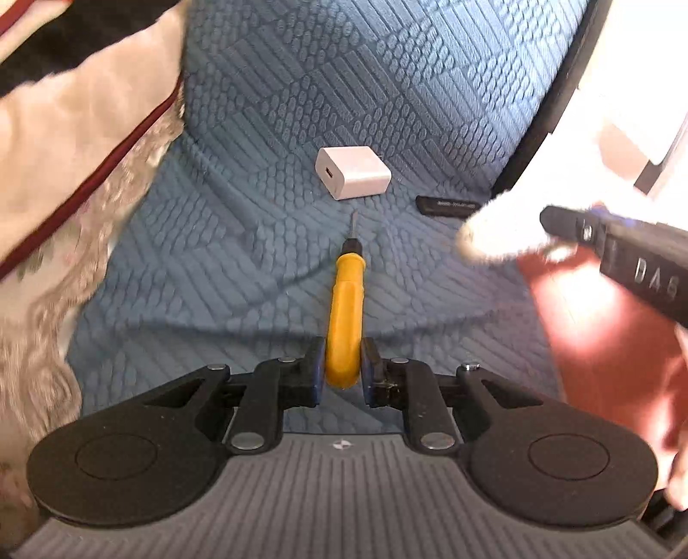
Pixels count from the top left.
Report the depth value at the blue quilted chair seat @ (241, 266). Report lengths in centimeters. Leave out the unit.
21
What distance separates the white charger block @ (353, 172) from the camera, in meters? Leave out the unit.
0.27
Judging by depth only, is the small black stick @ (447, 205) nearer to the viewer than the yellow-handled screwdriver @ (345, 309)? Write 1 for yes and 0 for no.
0
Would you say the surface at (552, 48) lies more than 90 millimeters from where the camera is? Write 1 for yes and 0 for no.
1
